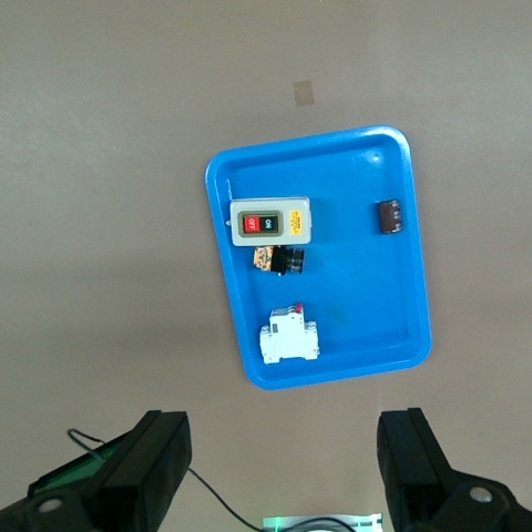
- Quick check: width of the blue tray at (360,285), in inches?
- 10.3in
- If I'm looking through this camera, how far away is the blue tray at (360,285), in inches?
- 23.8in
